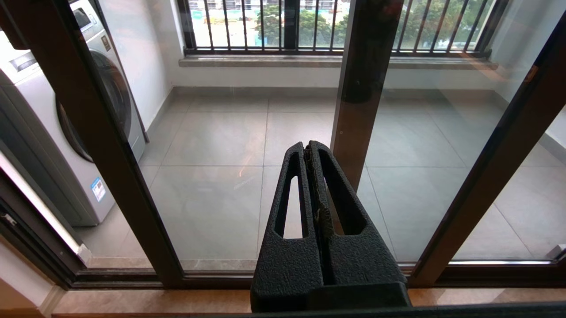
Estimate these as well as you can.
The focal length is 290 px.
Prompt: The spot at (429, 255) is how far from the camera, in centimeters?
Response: Approx. 81.9 cm.

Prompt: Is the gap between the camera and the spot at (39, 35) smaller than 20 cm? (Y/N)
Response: N.

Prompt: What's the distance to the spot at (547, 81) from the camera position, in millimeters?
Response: Approx. 438 mm.

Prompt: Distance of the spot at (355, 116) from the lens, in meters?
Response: Approx. 0.559 m.

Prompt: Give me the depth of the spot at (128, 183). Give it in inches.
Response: Approx. 26.7 in.

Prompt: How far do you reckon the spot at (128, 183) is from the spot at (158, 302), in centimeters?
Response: Approx. 69.0 cm.

